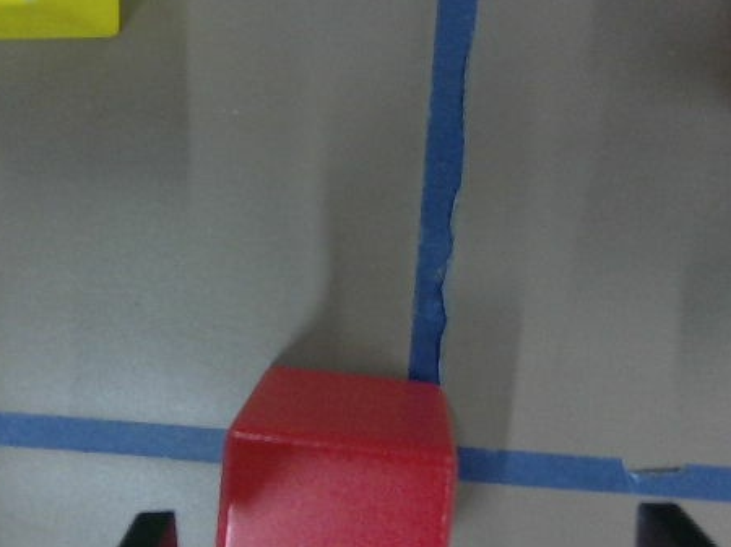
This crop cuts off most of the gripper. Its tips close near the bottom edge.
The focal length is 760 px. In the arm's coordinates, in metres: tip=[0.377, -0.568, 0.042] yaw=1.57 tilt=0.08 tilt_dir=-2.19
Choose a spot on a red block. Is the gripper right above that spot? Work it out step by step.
Red block: at (337, 487)
Going straight down, the gripper lands at: (401, 523)
Gap right in the image ≈ -0.013 m
Gap up in the image ≈ 0.009 m
Image right, in the arm's axes = (cos(yaw), sin(yaw)) = (cos(1.57), sin(1.57)) = (0.001, 1.000)
Image up, in the arm's axes = (-sin(yaw), cos(yaw)) = (-1.000, 0.001)
Move = gap right × image right + gap up × image up = -0.013 × (0.001, 1.000) + 0.009 × (-1.000, 0.001) = (-0.009, -0.013) m
Target = tip + move = (0.377, -0.568) + (-0.009, -0.013) = (0.368, -0.581) m
Distance to move = √((-0.009)² + (-0.013)²) = 0.016 m
Lined up (within 0.02 m)? 0.016 < 0.02, so yes
